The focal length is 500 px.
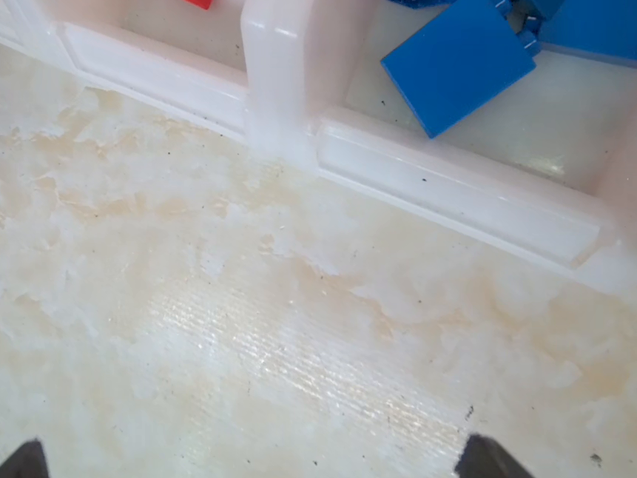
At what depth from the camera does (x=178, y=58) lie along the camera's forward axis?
19.1 centimetres

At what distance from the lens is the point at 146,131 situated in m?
0.244

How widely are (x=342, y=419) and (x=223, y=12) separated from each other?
0.184m

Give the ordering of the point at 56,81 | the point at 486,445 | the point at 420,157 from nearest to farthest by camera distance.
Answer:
the point at 486,445 → the point at 420,157 → the point at 56,81

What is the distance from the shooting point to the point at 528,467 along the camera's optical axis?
223 millimetres

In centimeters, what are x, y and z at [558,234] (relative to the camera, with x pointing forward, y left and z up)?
(16.6, -7.3, 0.2)

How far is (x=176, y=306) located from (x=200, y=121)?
9.9cm

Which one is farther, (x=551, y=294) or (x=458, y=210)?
(x=551, y=294)

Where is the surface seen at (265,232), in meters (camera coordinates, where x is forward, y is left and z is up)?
(0.236, 0.026, 0.004)

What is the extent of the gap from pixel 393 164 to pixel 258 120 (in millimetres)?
50

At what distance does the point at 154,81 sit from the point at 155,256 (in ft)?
0.306

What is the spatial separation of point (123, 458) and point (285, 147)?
0.661ft

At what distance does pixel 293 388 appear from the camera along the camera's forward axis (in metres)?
0.246

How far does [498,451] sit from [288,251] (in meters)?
0.150

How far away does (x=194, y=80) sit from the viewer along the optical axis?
0.605 ft

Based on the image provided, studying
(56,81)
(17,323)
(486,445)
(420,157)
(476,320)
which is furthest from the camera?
(17,323)

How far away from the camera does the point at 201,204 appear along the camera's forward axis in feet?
0.795

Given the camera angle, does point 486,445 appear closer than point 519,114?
Yes

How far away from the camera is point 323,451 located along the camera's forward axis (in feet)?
0.810

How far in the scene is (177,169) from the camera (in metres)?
0.243

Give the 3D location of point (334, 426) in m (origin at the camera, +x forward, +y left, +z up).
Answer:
(0.243, -0.005, -0.080)

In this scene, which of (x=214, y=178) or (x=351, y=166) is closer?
(x=351, y=166)

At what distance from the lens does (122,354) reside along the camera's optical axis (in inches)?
10.63
